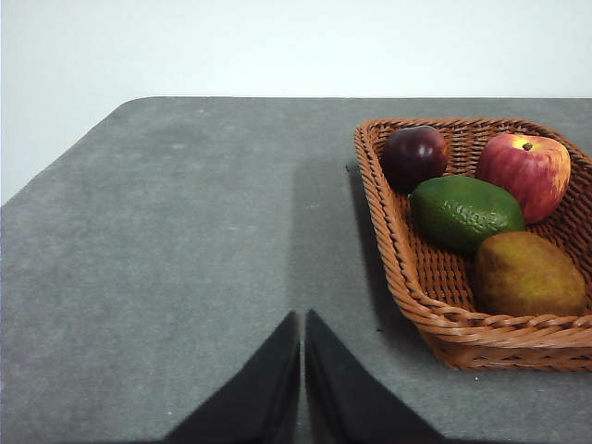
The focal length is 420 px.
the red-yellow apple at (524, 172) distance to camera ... 32.5 cm
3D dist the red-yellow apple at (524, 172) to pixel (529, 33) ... 46.7 cm
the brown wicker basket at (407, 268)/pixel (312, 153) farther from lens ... pixel (312, 153)
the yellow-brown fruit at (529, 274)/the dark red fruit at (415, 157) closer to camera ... the yellow-brown fruit
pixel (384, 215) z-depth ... 28.1 cm
